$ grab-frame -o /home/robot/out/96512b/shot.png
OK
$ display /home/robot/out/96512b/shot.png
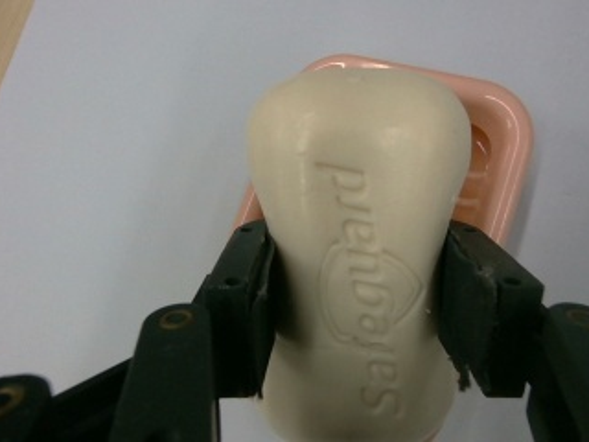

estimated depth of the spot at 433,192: 8 cm.
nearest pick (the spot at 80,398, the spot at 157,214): The spot at 80,398.
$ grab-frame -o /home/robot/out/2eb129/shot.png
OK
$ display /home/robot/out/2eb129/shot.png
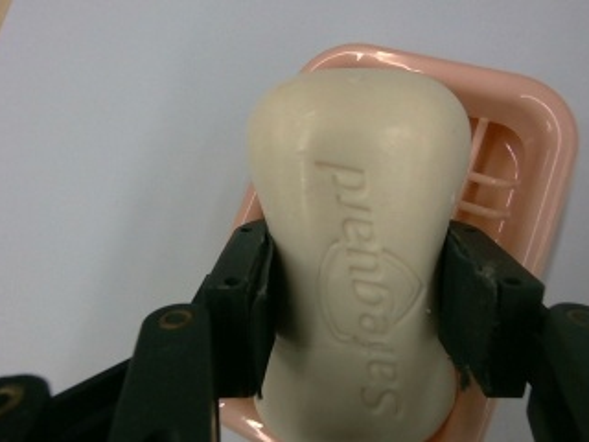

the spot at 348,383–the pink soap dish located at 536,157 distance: 8 cm.
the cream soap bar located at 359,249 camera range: 8 cm.
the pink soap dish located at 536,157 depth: 10 cm.
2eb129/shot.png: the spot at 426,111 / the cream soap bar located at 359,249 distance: 3 cm.
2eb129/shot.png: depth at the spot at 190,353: 6 cm.
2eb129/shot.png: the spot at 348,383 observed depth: 8 cm.
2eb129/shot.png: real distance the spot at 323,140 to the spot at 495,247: 4 cm.
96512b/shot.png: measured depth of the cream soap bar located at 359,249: 8 cm.
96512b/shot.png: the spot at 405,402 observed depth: 8 cm.
